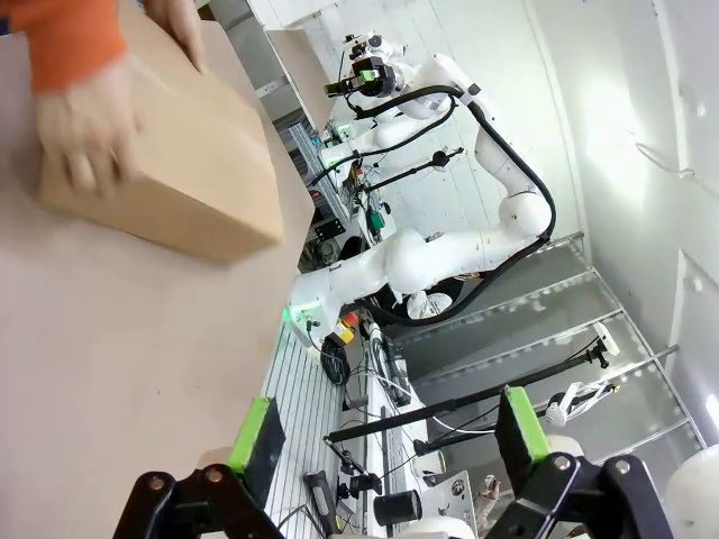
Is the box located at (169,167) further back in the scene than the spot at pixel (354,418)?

no

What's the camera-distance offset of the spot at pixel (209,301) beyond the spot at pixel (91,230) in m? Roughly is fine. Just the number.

0.18

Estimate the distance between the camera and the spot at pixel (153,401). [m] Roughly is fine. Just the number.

0.37

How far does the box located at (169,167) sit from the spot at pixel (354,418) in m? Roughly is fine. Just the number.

0.93

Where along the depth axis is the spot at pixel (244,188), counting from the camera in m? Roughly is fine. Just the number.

0.52

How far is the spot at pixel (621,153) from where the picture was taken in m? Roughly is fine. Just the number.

2.46

